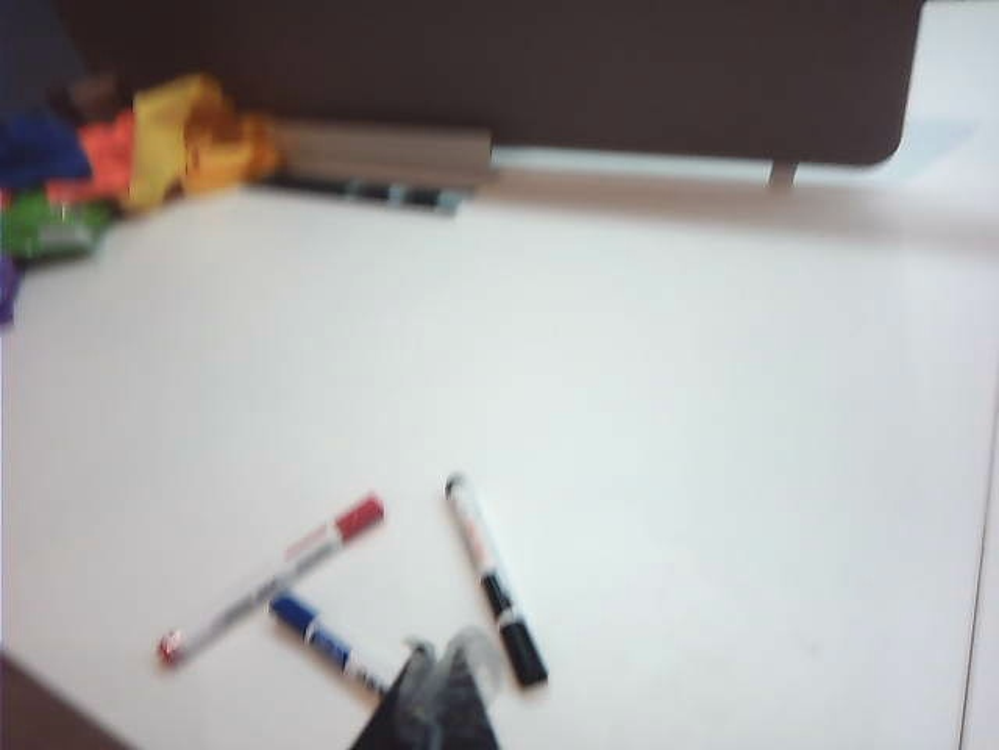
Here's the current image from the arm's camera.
Q1. How far is the blue marker at pixel x=320, y=635 from my fingertips? Measure in m. Answer in a sentence.
A1. That's about 0.310m.

Q2. Where is the red marker at pixel x=273, y=580 left-right relative to the gripper fingers, and how far? Measure in m. Tell me briefly.
A2. Best guess: 0.131m left.

Q3. fingertips—the black marker at pixel x=495, y=580 distance? Measure in m. Tell me briefly.
A3. Looks like 0.302m.

Q4. How far must the end effector move forward until its tips are level with the red marker at pixel x=273, y=580? Measure in m. Tell me briefly.
A4. Approx. 0.223m.

